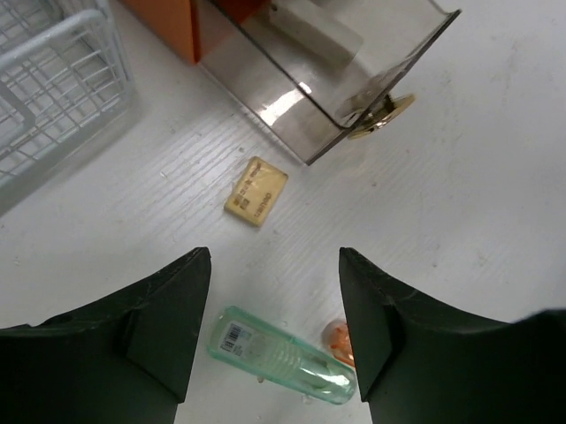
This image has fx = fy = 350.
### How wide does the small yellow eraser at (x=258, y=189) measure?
2.2 centimeters

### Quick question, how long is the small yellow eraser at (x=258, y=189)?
3.3 centimeters

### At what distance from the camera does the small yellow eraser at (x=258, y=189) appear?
18.4 centimeters

